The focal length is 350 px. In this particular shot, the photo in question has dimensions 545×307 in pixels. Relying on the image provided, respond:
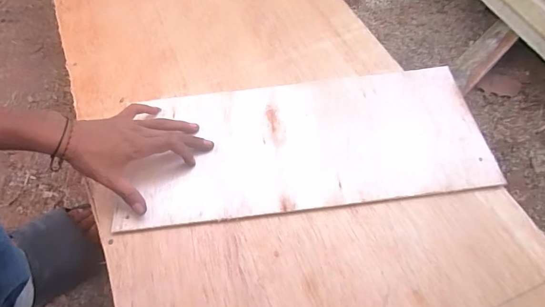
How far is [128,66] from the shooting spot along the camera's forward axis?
1.959 ft

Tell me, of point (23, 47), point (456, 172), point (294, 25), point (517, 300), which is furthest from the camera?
point (23, 47)

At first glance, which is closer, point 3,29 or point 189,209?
point 189,209

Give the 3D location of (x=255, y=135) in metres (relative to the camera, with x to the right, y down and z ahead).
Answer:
(-0.025, -0.027, 0.512)

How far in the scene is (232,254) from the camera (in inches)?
17.03

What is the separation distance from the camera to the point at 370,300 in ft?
1.319

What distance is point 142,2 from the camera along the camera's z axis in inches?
26.69

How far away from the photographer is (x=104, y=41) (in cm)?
62.9

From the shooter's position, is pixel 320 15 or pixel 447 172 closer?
pixel 447 172

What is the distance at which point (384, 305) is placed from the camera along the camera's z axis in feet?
1.307

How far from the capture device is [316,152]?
49.2cm

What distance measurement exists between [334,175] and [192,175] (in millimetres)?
194

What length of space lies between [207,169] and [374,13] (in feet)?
1.860

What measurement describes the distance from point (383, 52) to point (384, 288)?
0.374m

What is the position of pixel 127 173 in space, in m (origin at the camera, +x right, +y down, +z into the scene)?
(-0.199, 0.028, 0.482)

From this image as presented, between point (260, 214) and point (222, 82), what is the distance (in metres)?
0.238

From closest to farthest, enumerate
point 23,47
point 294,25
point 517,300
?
point 517,300 → point 294,25 → point 23,47

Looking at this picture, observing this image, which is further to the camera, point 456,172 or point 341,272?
point 456,172

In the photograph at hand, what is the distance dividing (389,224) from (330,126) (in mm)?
157

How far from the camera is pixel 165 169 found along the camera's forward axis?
49.1 centimetres

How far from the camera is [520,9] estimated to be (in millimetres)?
658

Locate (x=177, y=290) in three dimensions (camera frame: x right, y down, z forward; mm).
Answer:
(-112, 161, 415)

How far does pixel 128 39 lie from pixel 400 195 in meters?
0.527
